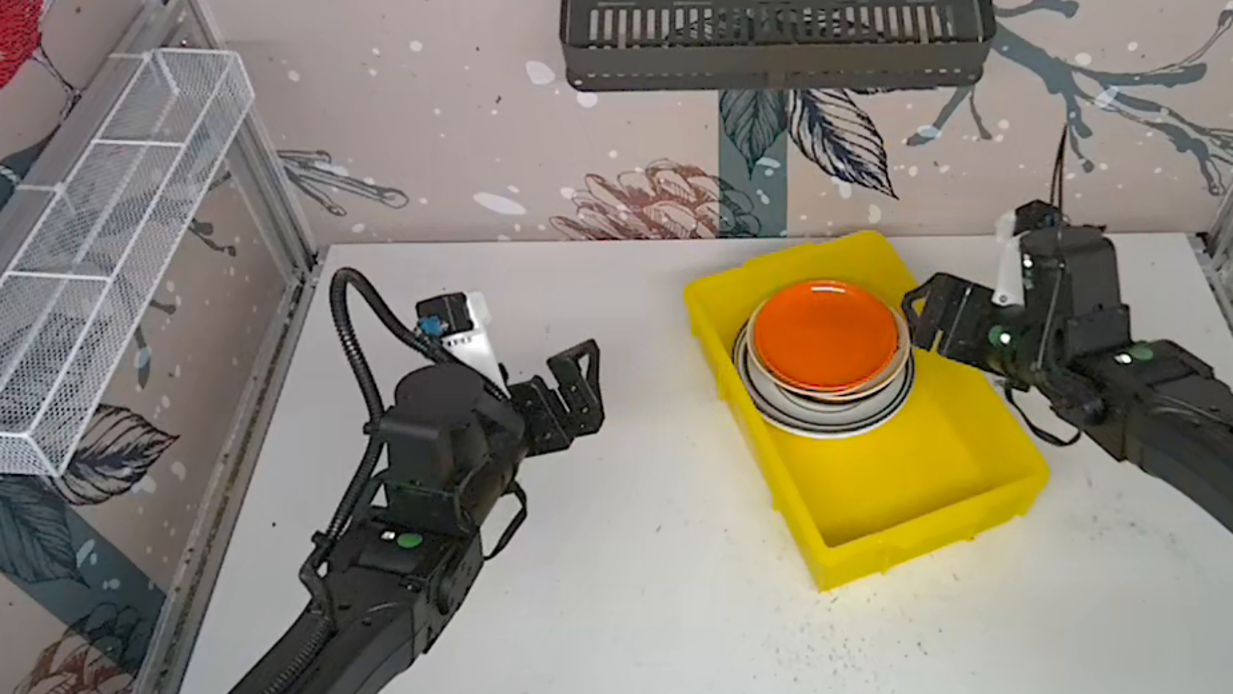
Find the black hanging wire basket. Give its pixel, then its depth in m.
(641, 19), 0.969 m
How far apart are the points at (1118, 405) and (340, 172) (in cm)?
96.1
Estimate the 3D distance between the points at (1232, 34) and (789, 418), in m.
0.650
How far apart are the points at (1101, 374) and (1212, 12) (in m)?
0.627
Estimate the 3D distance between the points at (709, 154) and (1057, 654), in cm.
68.2
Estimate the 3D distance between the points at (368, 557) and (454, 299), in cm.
20.6
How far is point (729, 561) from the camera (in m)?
0.971
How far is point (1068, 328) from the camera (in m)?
0.688
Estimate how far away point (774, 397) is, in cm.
104.6
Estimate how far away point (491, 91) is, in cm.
112.3
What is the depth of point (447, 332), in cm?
72.3
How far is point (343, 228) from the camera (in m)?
1.269
